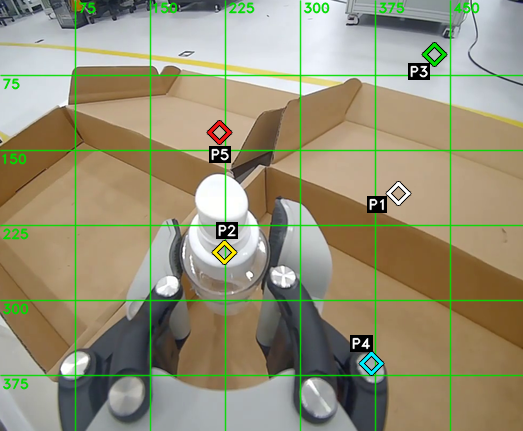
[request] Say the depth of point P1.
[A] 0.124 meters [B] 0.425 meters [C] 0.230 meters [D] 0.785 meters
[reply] C
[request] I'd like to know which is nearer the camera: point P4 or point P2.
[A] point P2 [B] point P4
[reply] B
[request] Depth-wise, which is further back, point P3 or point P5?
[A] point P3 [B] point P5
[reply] A
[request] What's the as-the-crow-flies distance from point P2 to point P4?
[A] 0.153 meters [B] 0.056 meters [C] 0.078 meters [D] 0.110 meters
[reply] B
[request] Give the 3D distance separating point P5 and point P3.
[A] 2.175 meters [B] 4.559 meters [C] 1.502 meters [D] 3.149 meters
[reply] A
